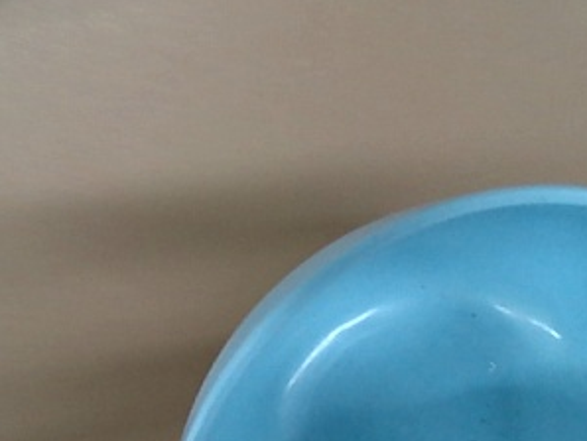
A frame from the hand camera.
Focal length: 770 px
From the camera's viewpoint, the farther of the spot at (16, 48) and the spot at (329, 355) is the spot at (16, 48).
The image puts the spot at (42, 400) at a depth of 0.313 m.
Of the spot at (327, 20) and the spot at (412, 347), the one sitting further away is the spot at (327, 20).
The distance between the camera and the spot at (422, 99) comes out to 0.330 m.
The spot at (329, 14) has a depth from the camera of 0.317 m.
